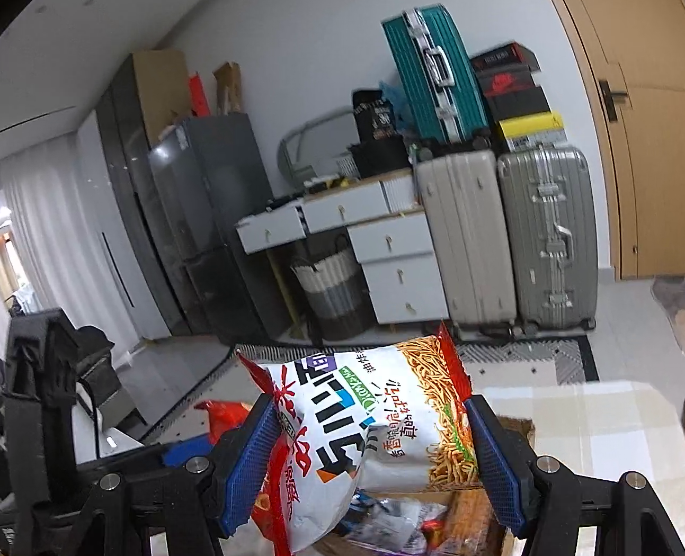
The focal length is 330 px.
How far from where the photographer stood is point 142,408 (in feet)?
6.48

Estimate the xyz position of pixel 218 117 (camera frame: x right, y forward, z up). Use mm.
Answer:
(-908, 2026, 1175)

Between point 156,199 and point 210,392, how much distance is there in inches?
65.90

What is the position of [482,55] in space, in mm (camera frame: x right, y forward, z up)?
(649, 1235, 1144)

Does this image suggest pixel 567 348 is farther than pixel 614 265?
No

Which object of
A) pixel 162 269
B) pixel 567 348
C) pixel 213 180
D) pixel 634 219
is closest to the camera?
pixel 567 348

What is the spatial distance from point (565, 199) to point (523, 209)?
19.5cm

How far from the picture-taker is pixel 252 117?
7.542 feet

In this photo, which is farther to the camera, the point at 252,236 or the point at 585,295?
the point at 252,236

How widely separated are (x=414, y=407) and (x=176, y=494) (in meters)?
0.08

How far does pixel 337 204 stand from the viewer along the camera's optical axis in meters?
1.62

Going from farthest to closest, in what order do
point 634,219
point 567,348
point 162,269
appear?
point 162,269 > point 634,219 > point 567,348

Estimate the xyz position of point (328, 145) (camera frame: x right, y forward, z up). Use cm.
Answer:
(-10.9, 207.9, 89.9)

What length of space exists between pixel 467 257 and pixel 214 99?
241.1cm

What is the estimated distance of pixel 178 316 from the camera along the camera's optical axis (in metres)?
2.94

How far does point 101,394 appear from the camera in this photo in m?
1.46

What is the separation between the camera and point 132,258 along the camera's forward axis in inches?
116.43

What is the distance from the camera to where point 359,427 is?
102 mm

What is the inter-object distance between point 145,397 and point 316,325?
154.2 centimetres

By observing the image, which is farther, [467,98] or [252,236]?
[252,236]

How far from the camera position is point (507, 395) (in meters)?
0.43

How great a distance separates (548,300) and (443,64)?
3.786 feet

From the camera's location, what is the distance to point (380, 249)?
1613mm
